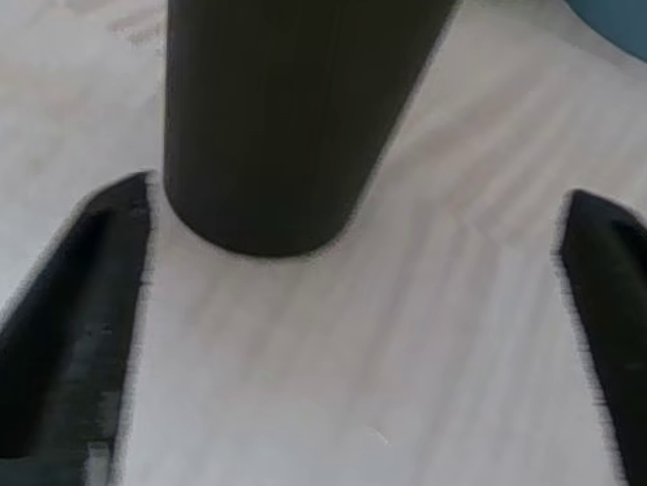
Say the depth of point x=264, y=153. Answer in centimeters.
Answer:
Roughly 22.7 centimeters from the viewpoint.
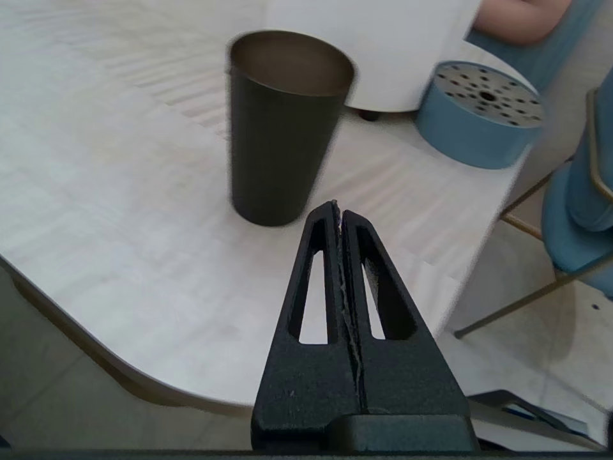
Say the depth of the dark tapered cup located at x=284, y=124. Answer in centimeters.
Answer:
Roughly 24.7 centimeters from the viewpoint.
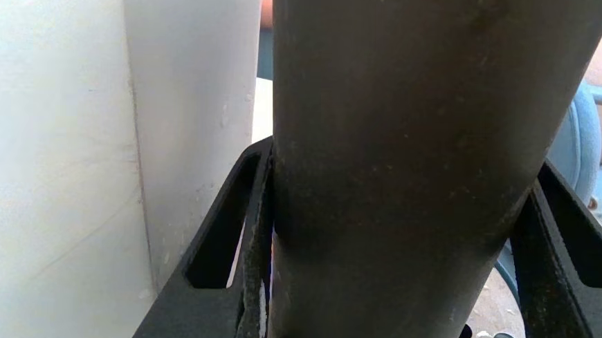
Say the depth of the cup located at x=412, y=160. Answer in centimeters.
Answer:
Roughly 8.2 centimeters from the viewpoint.
